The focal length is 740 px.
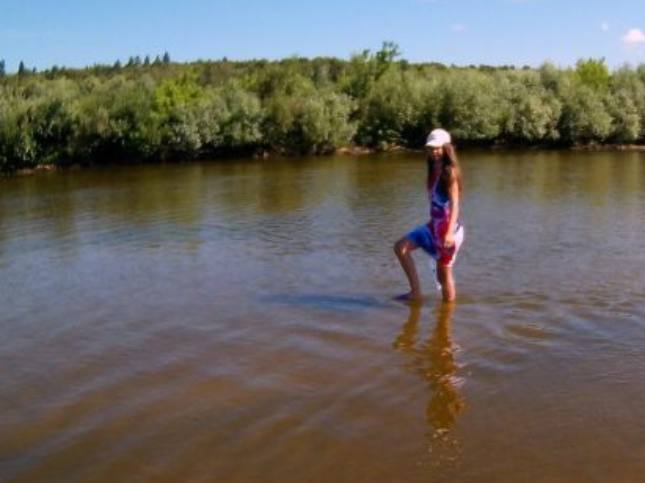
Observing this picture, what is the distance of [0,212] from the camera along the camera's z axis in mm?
24900

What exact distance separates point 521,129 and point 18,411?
5492 centimetres

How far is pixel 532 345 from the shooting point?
8148 mm

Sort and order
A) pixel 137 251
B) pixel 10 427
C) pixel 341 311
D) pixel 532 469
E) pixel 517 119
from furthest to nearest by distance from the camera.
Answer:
pixel 517 119, pixel 137 251, pixel 341 311, pixel 10 427, pixel 532 469

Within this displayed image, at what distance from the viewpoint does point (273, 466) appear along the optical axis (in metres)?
5.58

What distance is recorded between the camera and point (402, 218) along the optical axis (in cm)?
1967

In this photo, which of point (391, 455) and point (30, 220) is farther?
point (30, 220)

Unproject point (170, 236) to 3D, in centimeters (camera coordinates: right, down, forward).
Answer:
(-353, -14, 1776)

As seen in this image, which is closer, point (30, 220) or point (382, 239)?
point (382, 239)

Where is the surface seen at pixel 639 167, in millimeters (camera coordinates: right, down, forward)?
(17556, -4125, 39553)

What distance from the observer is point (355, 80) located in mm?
62275

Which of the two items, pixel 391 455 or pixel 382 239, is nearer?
pixel 391 455

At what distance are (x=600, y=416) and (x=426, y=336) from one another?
2.85 metres

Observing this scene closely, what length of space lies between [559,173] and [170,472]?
32183 millimetres

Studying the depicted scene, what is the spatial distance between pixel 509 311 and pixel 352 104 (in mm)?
46876

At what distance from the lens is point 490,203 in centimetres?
2279

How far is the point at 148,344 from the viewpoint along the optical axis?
29.5ft

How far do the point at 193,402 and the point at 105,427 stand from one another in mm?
800

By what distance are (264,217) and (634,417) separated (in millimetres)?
15355

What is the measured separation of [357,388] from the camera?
7105 millimetres

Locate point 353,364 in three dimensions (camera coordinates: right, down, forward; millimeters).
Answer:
(336, 1287, 7782)

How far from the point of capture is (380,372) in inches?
296

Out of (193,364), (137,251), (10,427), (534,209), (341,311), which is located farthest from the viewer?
(534,209)
